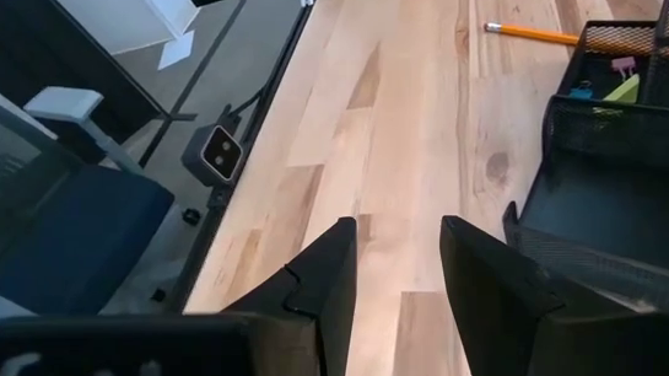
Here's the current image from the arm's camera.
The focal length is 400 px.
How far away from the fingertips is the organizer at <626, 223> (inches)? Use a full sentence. The gap from the gripper tips to the organizer at <626, 223> is around 8.2 inches.
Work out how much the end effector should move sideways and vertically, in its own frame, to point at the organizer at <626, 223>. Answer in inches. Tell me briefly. Shift 6.1 inches to the right and 2.6 inches down.
